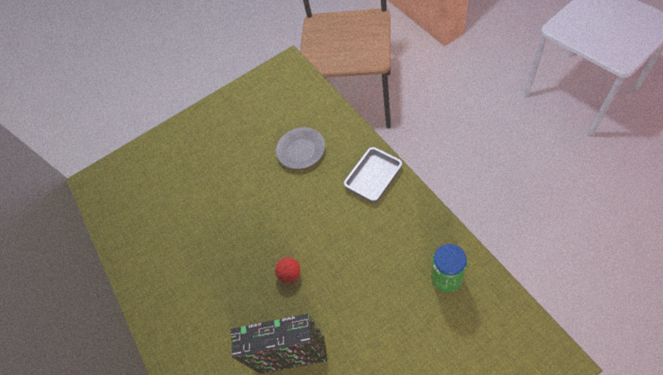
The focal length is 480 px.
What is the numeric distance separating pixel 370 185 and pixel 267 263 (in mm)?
358

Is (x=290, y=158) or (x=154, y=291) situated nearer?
(x=154, y=291)

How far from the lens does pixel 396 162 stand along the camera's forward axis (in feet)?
4.52

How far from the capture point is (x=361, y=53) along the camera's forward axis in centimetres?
228.0

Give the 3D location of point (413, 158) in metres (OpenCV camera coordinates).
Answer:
(0.425, -0.153, 2.492)

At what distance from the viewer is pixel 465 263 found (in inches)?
42.31

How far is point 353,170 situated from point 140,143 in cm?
71.9

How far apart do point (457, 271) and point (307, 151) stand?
1.953ft

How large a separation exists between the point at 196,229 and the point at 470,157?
5.093 ft

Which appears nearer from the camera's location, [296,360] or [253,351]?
[253,351]

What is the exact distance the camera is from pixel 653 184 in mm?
2231

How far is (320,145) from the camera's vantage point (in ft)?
4.72

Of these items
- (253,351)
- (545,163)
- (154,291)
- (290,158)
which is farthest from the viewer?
(545,163)

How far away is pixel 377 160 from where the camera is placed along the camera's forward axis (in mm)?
1397

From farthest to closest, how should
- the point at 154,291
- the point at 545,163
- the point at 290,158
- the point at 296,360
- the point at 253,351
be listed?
the point at 545,163
the point at 290,158
the point at 154,291
the point at 296,360
the point at 253,351

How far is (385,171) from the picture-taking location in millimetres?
1375

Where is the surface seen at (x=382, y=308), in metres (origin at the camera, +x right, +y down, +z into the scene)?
(0.125, 0.298, 1.188)

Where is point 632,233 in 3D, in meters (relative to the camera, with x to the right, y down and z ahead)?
(1.335, 0.202, 2.135)

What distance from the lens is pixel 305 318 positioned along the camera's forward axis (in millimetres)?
990

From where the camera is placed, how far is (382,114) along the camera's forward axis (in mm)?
2660

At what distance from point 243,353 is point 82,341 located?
33.1 cm

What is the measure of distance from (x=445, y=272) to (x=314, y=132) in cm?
61.0
